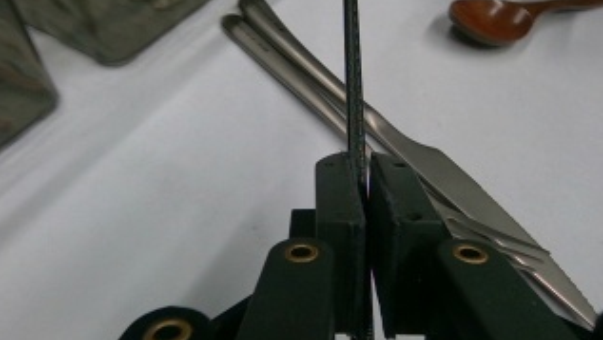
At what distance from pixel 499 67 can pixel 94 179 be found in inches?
8.58

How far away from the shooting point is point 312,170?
0.587 feet

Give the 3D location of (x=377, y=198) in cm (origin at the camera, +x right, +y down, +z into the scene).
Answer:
(1.7, 0.6, 9.2)

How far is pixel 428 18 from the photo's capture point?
25.4 cm

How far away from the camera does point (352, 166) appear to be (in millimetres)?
102

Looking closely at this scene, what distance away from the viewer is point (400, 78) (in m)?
0.219

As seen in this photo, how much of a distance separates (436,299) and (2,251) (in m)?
0.146

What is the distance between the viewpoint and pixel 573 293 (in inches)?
6.00

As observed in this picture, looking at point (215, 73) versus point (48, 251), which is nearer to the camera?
point (48, 251)

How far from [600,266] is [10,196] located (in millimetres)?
234

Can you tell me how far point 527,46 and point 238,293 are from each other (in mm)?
228

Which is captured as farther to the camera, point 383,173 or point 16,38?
point 16,38

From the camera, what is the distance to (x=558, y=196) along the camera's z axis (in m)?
0.185

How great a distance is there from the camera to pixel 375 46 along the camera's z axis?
0.232 meters

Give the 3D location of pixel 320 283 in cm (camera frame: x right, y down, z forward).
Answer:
(0.3, 1.7, 6.3)

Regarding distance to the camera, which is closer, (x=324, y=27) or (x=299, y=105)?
(x=299, y=105)

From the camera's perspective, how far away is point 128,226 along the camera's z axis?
15.5cm

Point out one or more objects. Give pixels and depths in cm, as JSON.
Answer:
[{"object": "thin dark chopstick", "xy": [350, 48], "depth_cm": 13.8}]
